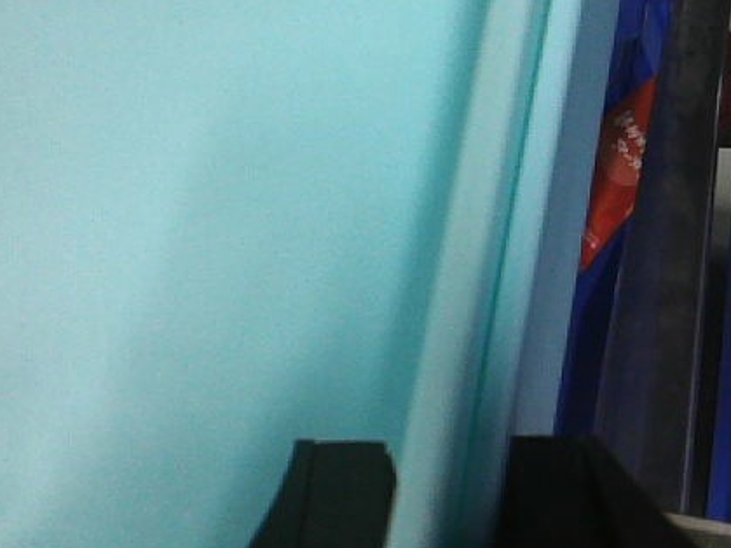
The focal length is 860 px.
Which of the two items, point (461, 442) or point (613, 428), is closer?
point (461, 442)

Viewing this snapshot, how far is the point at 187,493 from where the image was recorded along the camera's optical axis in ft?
0.552

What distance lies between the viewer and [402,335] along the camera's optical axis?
0.573 ft

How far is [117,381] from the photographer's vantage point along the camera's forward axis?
0.594 feet

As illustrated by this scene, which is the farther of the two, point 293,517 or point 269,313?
point 269,313

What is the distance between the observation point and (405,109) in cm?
18.7

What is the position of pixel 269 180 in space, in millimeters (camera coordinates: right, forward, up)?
(-20, 183, 20)

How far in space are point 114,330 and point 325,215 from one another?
0.051 metres

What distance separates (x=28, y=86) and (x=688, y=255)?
0.935 feet

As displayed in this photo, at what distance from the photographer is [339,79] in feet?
0.617

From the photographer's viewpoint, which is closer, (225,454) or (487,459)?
(487,459)

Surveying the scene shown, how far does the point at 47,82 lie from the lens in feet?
0.706

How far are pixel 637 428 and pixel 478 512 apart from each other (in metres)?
0.261

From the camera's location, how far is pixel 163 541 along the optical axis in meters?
0.168

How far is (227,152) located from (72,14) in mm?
67

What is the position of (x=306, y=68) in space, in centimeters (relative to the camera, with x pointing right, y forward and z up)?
(-1.3, 19.0, 4.5)

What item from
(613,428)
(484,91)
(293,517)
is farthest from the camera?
(613,428)

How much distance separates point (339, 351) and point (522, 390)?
0.057 metres

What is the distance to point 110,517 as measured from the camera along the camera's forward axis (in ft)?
0.569

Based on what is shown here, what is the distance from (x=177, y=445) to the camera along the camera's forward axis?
0.172 metres

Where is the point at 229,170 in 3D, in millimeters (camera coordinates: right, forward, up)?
(-29, 187, 22)

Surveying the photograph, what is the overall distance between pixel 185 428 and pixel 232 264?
1.34 inches

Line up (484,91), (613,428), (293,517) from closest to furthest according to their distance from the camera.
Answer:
(293,517) → (484,91) → (613,428)
